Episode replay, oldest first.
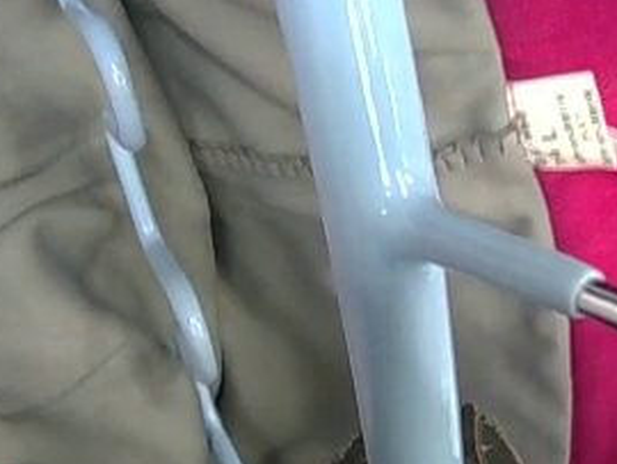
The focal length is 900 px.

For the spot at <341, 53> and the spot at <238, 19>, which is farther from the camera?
the spot at <238, 19>

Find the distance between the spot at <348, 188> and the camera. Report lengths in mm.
about 88 mm

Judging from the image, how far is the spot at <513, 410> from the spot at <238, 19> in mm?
about 101 mm

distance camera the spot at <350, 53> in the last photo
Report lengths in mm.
about 84 mm

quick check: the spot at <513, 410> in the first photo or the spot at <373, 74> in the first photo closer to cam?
the spot at <373, 74> in the first photo

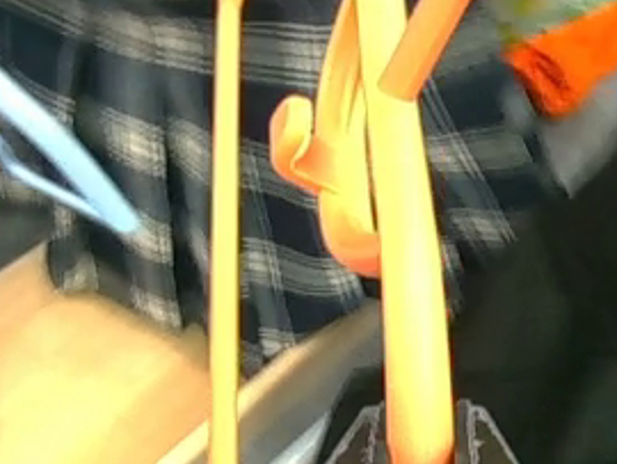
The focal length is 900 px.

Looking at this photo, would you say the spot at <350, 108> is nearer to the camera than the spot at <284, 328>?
yes

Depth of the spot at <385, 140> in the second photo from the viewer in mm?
about 143 mm

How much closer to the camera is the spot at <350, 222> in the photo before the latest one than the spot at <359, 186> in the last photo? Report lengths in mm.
65 mm

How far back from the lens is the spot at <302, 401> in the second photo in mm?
about 725 mm

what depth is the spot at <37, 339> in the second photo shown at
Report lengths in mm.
about 761 mm

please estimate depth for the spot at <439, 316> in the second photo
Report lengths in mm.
about 128 mm

